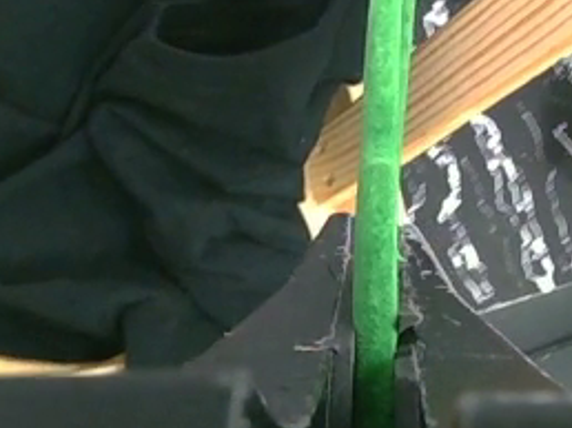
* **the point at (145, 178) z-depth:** 459 millimetres
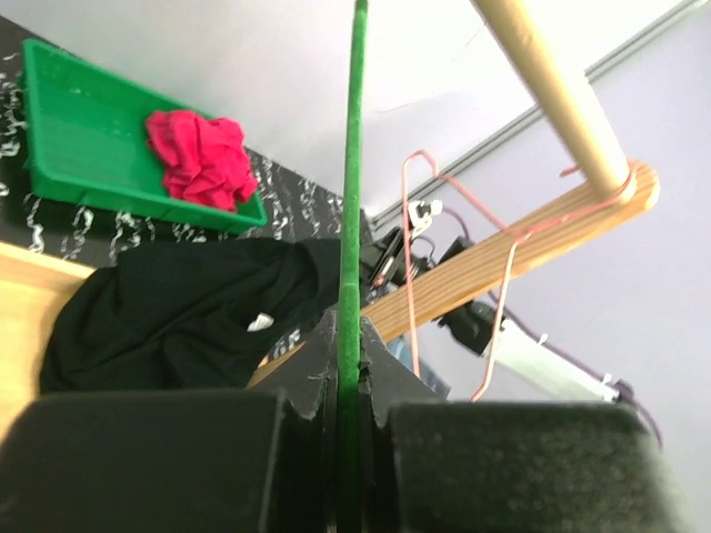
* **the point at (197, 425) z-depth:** 36 millimetres
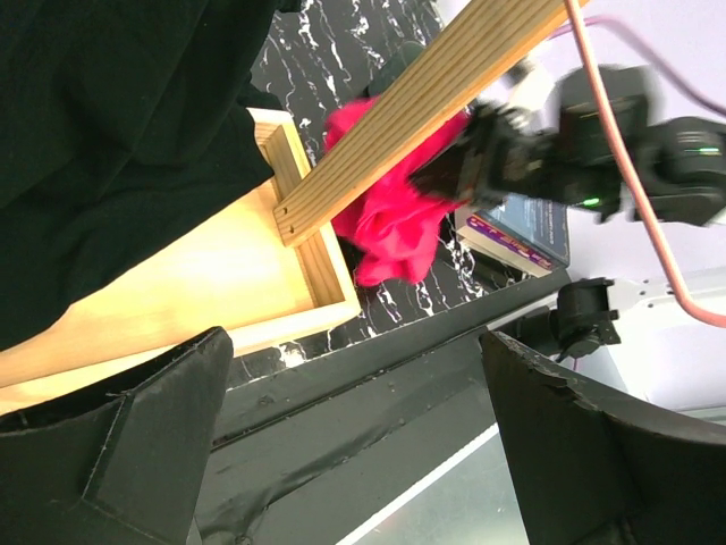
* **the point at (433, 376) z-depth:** 538 millimetres
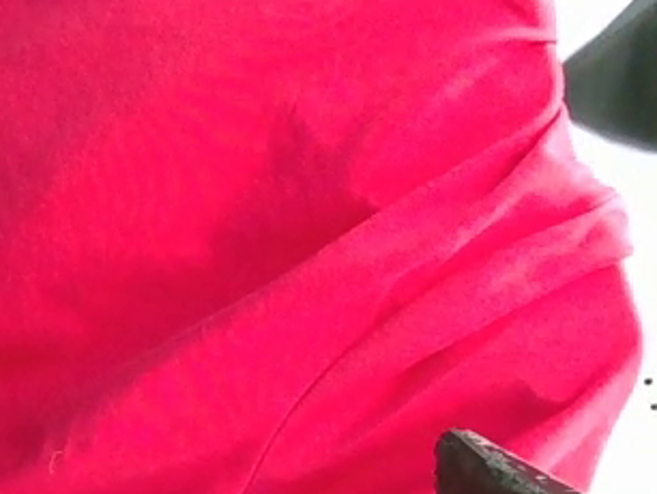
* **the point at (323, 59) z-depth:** 284 millimetres
